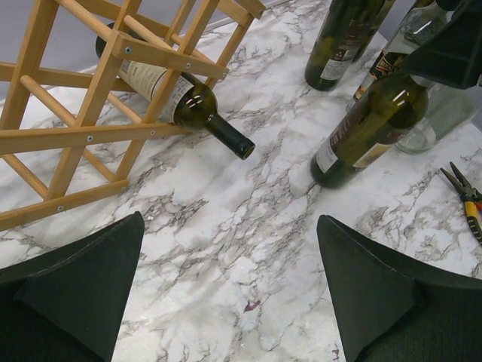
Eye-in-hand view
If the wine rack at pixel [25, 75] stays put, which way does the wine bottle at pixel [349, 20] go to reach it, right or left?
left
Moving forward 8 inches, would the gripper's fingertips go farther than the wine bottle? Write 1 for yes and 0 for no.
0
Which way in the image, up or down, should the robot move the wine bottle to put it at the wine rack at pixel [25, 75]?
down
